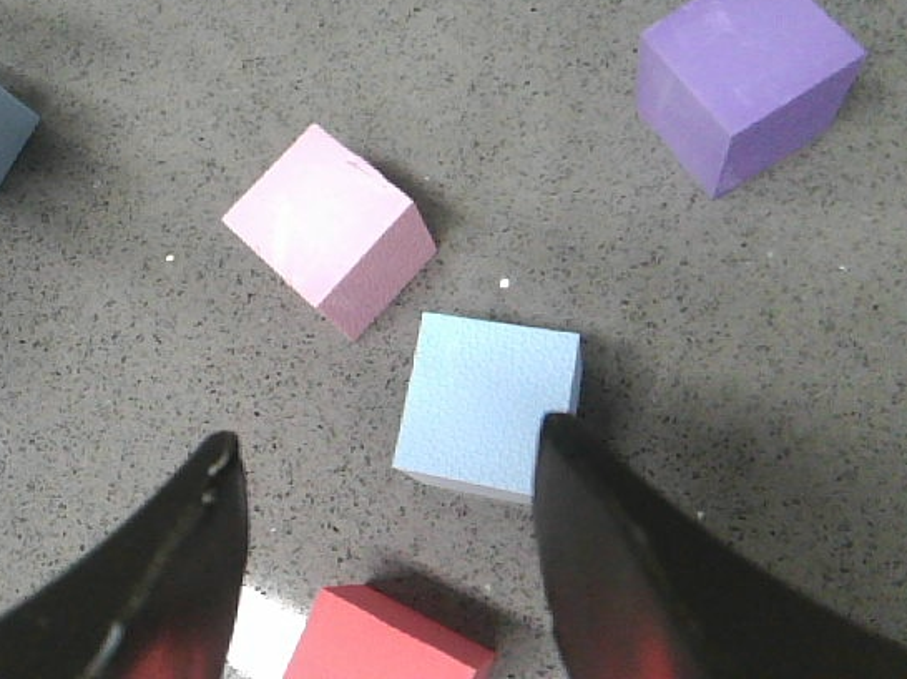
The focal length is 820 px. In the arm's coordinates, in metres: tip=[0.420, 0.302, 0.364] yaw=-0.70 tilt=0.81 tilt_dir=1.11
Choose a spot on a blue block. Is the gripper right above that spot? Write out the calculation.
Blue block: pixel (489, 379)
Going straight down, the gripper lands at: (552, 579)
Offset right in the picture ≈ -0.009 m
Offset up in the picture ≈ 0.064 m
Picture right, in the arm's axes = (cos(yaw), sin(yaw)) = (cos(-0.70), sin(-0.70)) = (0.765, -0.644)
Picture up, in the arm's axes = (-sin(yaw), cos(yaw)) = (0.644, 0.765)
Move = offset right · picture right + offset up · picture up = -0.009 · (0.765, -0.644) + 0.064 · (0.644, 0.765) = (0.034, 0.055) m
New position = tip + move = (0.420, 0.302) + (0.034, 0.055) = (0.454, 0.357) m
Distance to move = √(0.034² + 0.055²) = 0.065 m
Lined up (within 0.02 m)? 0.065 ≥ 0.02, so no
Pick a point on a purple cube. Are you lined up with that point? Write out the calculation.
Purple cube: pixel (746, 72)
Going straight down, the gripper lands at: (552, 579)
Offset right in the picture ≈ 0.098 m
Offset up in the picture ≈ 0.178 m
Picture right, in the arm's axes = (cos(yaw), sin(yaw)) = (cos(-0.70), sin(-0.70)) = (0.765, -0.644)
Picture up, in the arm's axes = (-sin(yaw), cos(yaw)) = (0.644, 0.765)
Move = offset right · picture right + offset up · picture up = 0.098 · (0.765, -0.644) + 0.178 · (0.644, 0.765) = (0.190, 0.073) m
New position = tip + move = (0.420, 0.302) + (0.190, 0.073) = (0.610, 0.375) m
Distance to move = √(0.190² + 0.073²) = 0.204 m
Lined up (within 0.02 m)? 0.204 ≥ 0.02, so no
